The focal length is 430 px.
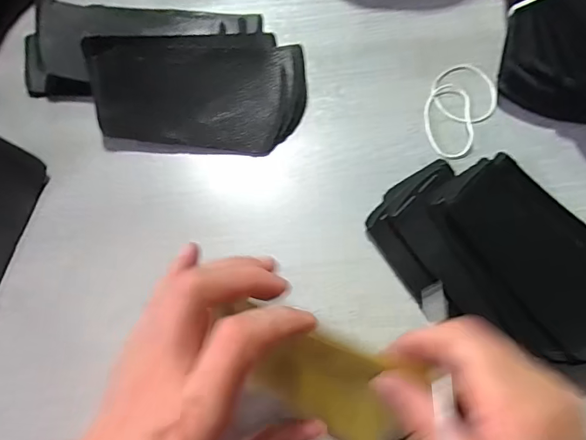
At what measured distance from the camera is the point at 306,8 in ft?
1.249

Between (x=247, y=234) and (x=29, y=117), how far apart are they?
19.2cm

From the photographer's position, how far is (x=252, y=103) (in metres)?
0.329

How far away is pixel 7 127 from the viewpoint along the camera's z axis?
32.3cm

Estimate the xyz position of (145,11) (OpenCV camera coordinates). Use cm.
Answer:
(-11.8, -16.5, 35.2)

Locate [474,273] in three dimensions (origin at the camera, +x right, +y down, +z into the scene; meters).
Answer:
(0.119, 0.036, 0.286)

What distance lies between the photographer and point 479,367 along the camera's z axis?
18.8 cm

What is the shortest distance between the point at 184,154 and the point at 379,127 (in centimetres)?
15.1

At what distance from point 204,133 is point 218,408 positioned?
21.3 cm

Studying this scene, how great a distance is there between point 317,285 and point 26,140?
0.784 ft

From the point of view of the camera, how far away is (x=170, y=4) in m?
0.365

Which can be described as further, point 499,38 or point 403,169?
point 499,38

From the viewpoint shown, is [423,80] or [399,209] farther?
[423,80]

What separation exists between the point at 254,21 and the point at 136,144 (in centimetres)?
14.1

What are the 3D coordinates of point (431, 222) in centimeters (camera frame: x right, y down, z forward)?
(9.5, 0.2, 30.1)

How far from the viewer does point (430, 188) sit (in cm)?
31.2

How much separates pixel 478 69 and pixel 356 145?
118 millimetres

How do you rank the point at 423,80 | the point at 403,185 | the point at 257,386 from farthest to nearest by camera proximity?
the point at 423,80, the point at 403,185, the point at 257,386

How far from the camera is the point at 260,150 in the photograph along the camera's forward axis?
0.329m

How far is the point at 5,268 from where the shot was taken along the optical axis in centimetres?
29.1

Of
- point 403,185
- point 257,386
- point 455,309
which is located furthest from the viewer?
point 403,185

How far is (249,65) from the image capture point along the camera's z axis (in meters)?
0.333

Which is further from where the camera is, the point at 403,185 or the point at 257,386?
the point at 403,185
